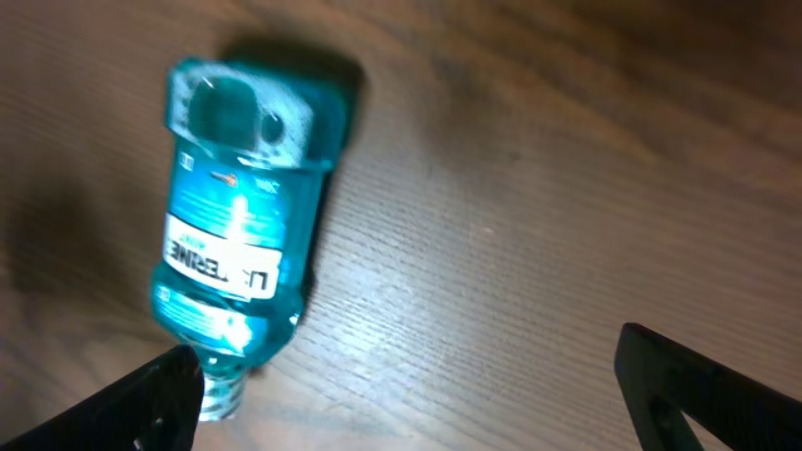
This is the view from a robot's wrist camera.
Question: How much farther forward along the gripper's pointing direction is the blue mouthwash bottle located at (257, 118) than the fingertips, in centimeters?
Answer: 9.1 cm.

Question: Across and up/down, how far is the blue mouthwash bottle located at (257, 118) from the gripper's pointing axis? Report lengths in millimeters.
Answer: Left: 56 mm / up: 42 mm.

